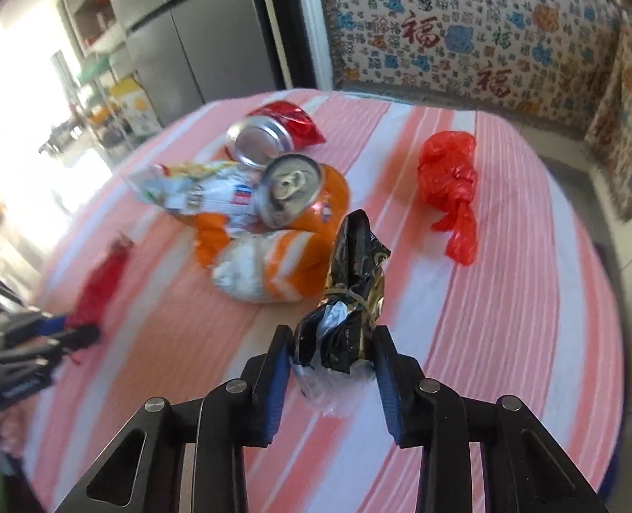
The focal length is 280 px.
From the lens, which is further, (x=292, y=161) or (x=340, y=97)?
(x=340, y=97)

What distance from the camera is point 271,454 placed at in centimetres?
11.8

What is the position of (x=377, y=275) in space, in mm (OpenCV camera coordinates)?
(28, 9, 126)

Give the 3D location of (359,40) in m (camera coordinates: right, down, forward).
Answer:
(0.124, -0.661, 0.643)

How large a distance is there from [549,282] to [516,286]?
0.030 m

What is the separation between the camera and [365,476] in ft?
0.342

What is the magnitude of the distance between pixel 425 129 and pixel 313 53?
26.94 inches

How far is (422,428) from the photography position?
62mm

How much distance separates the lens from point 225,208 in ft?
0.570

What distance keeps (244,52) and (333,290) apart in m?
0.996

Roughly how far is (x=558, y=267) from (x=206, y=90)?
1221mm

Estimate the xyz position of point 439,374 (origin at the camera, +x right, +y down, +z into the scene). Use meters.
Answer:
(0.066, 0.063, 0.127)

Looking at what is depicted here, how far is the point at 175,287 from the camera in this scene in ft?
0.630

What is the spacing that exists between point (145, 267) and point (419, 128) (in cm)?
29.6

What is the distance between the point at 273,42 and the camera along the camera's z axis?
2.273 feet

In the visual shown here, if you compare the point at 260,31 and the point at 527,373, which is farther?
the point at 260,31

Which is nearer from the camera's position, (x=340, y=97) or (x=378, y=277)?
(x=378, y=277)

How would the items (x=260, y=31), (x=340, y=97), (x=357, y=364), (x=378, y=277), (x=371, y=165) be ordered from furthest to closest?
(x=260, y=31), (x=340, y=97), (x=371, y=165), (x=378, y=277), (x=357, y=364)

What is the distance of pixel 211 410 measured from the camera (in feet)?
0.214

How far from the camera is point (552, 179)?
0.598 feet

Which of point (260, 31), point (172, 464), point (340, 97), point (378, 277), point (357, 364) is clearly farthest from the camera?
point (260, 31)

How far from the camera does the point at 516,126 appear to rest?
0.643m

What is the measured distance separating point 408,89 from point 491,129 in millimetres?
638
